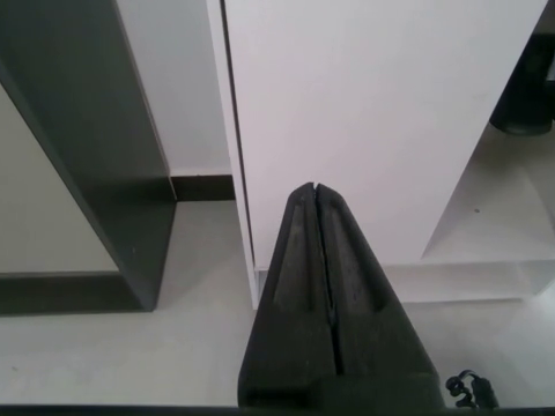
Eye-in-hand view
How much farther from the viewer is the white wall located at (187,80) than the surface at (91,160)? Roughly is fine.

17 cm.

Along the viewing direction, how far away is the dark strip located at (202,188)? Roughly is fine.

85 cm.

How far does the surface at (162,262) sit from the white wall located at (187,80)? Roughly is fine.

35 cm.

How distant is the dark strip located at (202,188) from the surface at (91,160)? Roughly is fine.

37 cm.

